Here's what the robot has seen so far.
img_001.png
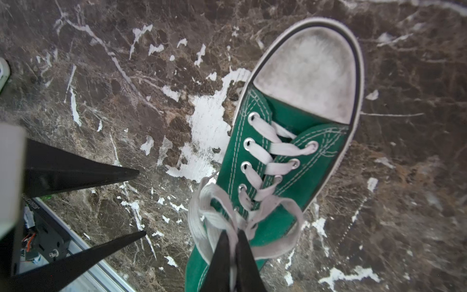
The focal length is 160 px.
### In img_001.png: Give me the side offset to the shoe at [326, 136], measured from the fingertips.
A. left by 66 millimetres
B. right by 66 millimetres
B

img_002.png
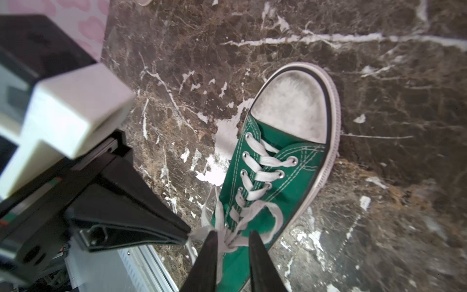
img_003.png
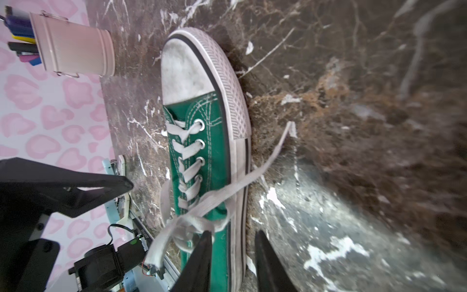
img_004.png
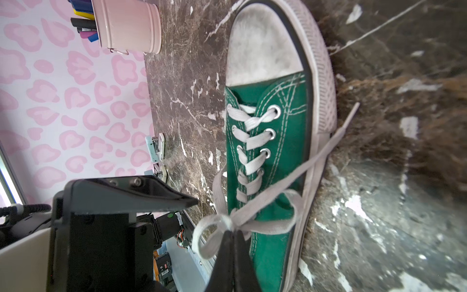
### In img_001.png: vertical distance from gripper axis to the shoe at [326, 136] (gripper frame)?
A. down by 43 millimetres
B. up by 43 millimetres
B

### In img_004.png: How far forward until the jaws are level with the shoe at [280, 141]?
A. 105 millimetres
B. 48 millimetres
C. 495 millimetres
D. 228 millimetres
B

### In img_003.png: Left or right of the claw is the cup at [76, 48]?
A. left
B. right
A

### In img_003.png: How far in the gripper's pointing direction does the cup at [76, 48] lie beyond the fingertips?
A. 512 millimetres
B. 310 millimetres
B

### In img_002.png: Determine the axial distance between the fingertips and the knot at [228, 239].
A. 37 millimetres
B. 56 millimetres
A

